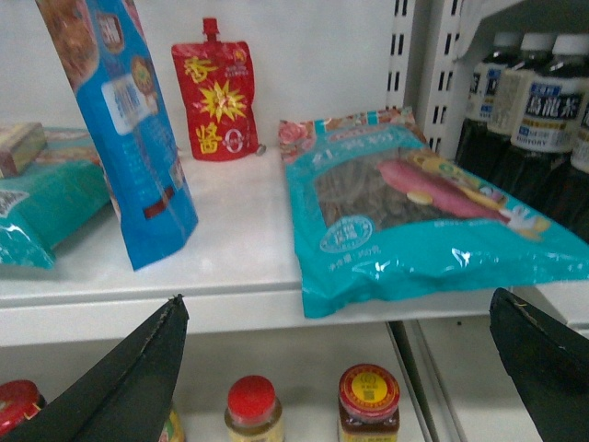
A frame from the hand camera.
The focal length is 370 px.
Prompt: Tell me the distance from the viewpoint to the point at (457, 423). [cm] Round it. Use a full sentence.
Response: Seen from the camera, the point at (457, 423) lies at a depth of 50 cm.

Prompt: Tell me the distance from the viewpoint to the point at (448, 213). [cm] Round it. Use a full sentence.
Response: Seen from the camera, the point at (448, 213) lies at a depth of 28 cm.

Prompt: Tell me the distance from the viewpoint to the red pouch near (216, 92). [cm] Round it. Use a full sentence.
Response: Seen from the camera, the red pouch near (216, 92) lies at a depth of 48 cm.

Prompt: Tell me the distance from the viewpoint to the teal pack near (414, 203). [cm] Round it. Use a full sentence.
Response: Seen from the camera, the teal pack near (414, 203) lies at a depth of 29 cm.

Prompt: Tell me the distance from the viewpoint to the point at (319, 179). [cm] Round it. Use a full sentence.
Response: Seen from the camera, the point at (319, 179) lies at a depth of 39 cm.

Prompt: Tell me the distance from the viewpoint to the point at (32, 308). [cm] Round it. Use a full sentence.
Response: Seen from the camera, the point at (32, 308) lies at a depth of 26 cm.

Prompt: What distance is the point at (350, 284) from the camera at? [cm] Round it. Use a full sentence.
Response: The photo places the point at (350, 284) at a depth of 24 cm.

